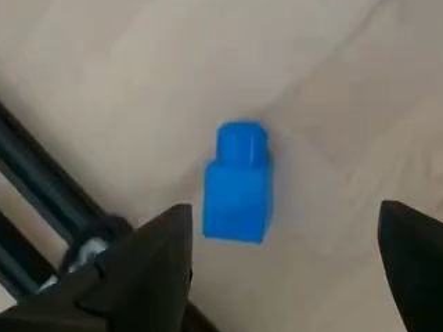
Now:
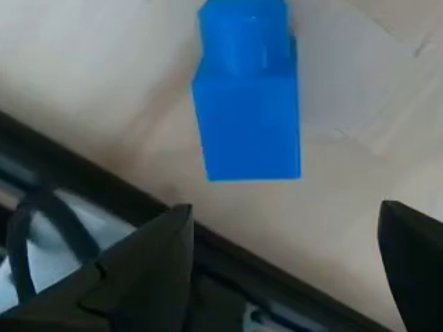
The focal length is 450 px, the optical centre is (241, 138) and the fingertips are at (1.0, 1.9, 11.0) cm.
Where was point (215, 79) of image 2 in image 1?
[220, 168]
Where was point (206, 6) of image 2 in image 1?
[221, 128]
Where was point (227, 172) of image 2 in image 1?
[214, 228]
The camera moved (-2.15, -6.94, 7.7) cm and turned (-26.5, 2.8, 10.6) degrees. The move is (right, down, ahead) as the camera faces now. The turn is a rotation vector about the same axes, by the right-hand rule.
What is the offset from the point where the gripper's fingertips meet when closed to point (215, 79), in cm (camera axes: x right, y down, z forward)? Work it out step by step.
In image 1: (220, 168)
Lens distortion: small
Without the rotation = (220, 168) rotated by (26.5, -2.8, -10.6) degrees = (181, -43)
Disparity in y = -43 - 79 = -122 px
Pixels from centre = -43 - 138 = -181 px
Depth = (focal length * move down - pixels from centre * move ahead) / disparity = (450 * (-6.94) - (-181) * 7.7) / (-122) = (-3123 - (-1393.7)) / (-122) = -1729.3 / (-122) = 14.2 cm
Right of the camera = (x - centre x) * depth / focal length = (215 - 241) * 14.2 / 450 = -0.8 cm
Down from the camera = (y - centre y) * depth / focal length = (79 - 138) * 14.2 / 450 = -1.9 cm
Offset = (right, down, depth) - fingertips = (-0.8, -1.9, 14.2) - (1.0, 1.9, 11.0) = (-1.8, -3.8, 3.2) cm
Would closing now pinch that exact spot? no
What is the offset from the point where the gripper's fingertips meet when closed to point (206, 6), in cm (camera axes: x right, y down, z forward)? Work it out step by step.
In image 1: (221, 128)
Lens distortion: small
Without the rotation = (221, 128) rotated by (26.5, -2.8, -10.6) degrees = (172, -91)
Disparity in y = -91 - 6 = -97 px
Pixels from centre = -91 - 138 = -229 px
Depth = (focal length * move down - pixels from centre * move ahead) / disparity = (450 * (-6.94) - (-229) * 7.7) / (-97) = (-3123 - (-1763.3)) / (-97) = -1359.7 / (-97) = 14.0 cm
Right of the camera = (x - centre x) * depth / focal length = (206 - 241) * 14.0 / 450 = -1.1 cm
Down from the camera = (y - centre y) * depth / focal length = (6 - 138) * 14.0 / 450 = -4.1 cm
Offset = (right, down, depth) - fingertips = (-1.1, -4.1, 14.0) - (1.0, 1.9, 11.0) = (-2.1, -6.0, 3.0) cm
Would closing now pinch that exact spot? no
